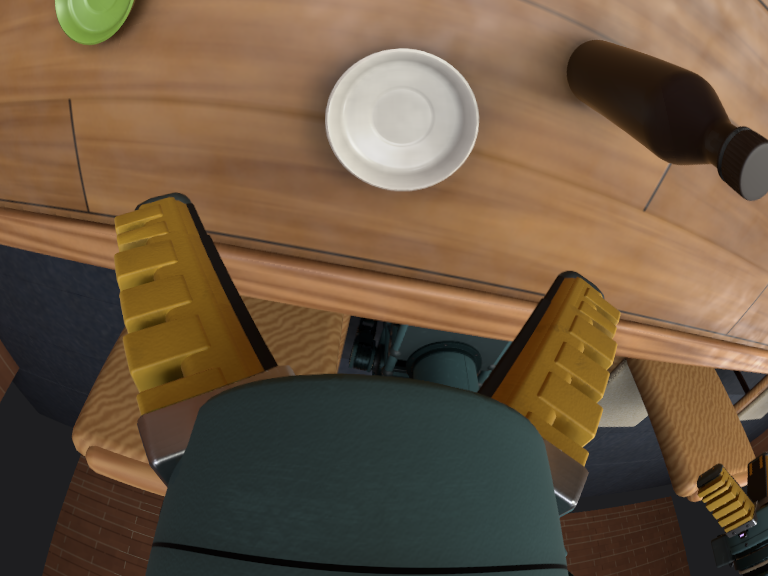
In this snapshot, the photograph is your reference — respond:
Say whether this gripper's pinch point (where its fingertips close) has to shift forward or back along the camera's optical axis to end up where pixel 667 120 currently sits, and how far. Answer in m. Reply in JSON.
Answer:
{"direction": "forward", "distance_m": 0.024}

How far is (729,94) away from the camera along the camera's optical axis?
0.730 ft

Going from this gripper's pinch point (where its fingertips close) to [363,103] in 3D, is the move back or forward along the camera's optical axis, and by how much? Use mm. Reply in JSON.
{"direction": "forward", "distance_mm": 142}

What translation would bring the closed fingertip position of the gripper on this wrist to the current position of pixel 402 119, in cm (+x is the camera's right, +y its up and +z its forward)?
(1.7, 12.1, 15.2)

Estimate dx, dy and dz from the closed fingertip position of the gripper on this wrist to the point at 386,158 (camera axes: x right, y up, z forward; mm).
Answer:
(5, 95, 171)

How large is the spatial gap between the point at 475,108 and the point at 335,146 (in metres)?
0.105

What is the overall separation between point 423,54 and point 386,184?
10.4 centimetres

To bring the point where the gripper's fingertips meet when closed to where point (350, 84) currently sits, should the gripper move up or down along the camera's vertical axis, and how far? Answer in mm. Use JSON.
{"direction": "up", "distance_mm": 138}

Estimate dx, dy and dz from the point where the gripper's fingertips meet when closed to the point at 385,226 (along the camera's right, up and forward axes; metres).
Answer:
(0.004, 0.050, 0.226)

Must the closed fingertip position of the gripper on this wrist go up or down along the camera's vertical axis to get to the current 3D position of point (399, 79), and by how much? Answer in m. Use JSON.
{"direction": "up", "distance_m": 0.143}

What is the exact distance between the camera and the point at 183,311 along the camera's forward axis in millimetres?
68

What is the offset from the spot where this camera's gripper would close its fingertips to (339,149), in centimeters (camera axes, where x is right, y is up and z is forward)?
(-3.0, 9.7, 15.3)

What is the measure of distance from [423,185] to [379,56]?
10.4cm

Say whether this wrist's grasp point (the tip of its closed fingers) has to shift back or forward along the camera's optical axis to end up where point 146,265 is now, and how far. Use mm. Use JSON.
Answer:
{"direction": "back", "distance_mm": 45}

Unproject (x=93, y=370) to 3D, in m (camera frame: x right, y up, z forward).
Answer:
(-1.938, -0.550, 2.013)

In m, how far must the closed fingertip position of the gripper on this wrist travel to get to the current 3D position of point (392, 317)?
0.285

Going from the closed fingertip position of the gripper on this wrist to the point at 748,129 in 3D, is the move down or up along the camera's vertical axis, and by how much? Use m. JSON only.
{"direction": "up", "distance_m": 0.065}

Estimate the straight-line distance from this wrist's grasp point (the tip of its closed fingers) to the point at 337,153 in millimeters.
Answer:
182

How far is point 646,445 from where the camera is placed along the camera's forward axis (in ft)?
8.687

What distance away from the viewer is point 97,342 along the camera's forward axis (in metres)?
1.798
